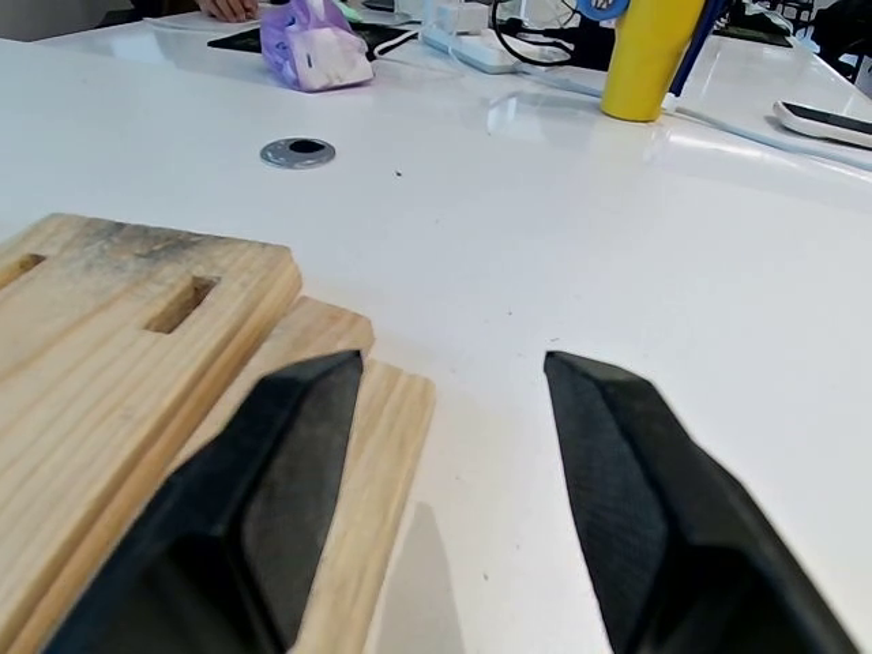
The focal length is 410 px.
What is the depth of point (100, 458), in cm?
12.2
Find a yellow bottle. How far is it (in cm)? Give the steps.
Position in the image: (653, 56)
Opposite edges: (614, 41), (676, 66)
Size in pixels = √((676 − 614)² + (66 − 41)²) = 67 px
Actual size ≈ 6.9 cm
Depth = focal length × actual size / size in pixels = 410 × 6.9 / 67 = 42.2 cm
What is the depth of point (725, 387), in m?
0.19
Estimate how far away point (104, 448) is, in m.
0.12
